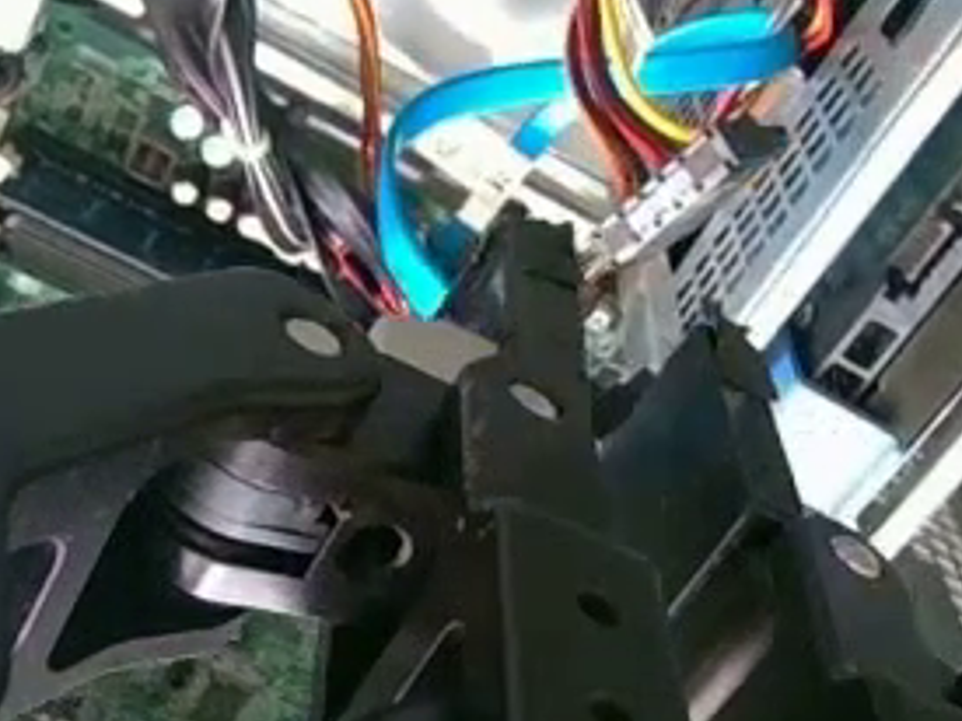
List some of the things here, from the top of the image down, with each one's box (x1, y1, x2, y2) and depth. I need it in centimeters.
1. green circuit board: [10, 0, 203, 189]; 33.6 cm
2. blue flat cable: [511, 7, 777, 161]; 29.7 cm
3. blue flat cable: [374, 10, 798, 318]; 24.1 cm

